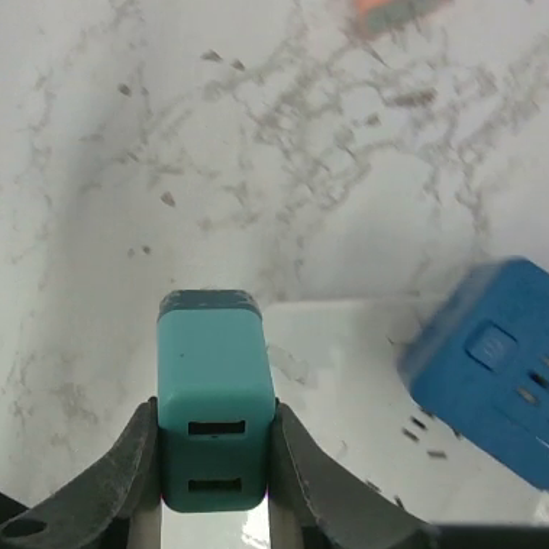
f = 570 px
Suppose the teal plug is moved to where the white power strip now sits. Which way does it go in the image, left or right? Right
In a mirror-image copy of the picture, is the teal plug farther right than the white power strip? Yes
